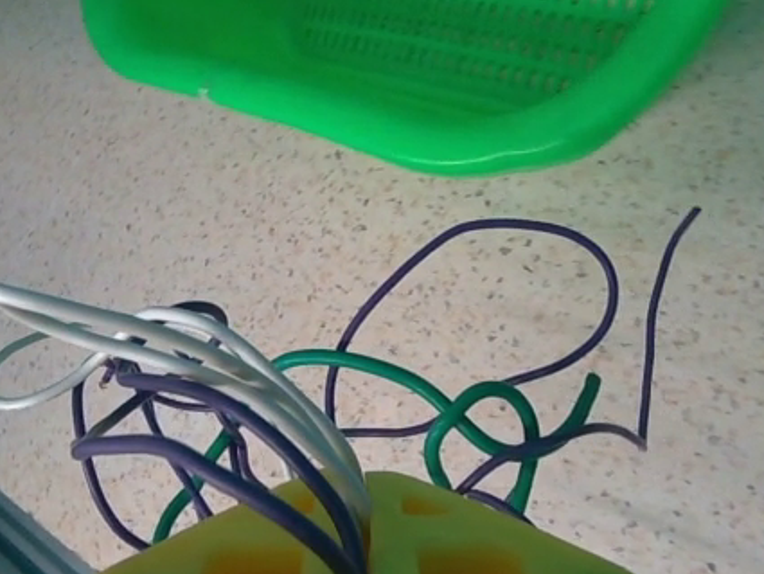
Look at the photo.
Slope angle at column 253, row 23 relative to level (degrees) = 71
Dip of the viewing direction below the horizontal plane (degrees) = 57
